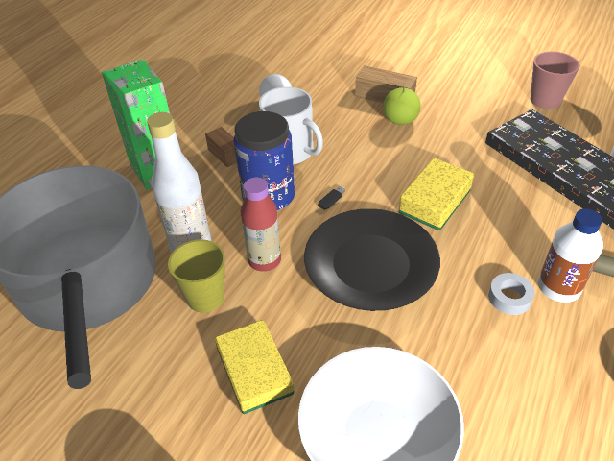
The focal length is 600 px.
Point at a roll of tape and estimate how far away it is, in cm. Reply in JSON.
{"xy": [509, 303], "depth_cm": 77.3}
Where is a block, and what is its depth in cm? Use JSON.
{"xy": [381, 83], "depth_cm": 109.1}
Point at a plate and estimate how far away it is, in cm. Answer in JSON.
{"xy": [371, 259], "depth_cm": 85.0}
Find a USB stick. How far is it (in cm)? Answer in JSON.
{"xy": [331, 198], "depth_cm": 93.4}
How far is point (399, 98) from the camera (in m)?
1.030
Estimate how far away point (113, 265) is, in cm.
74.1
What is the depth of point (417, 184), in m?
0.908
